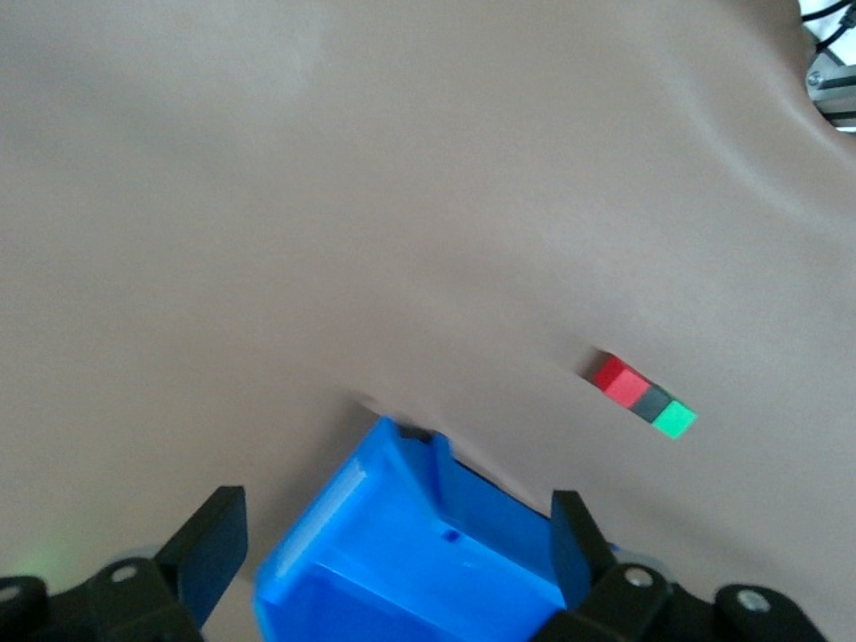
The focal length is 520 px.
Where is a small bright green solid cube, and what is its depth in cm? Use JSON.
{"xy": [673, 421], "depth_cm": 52.2}
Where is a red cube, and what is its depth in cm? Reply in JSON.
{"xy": [622, 384], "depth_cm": 51.1}
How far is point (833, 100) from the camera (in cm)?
44.9
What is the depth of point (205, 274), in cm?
49.8
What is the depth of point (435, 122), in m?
0.462
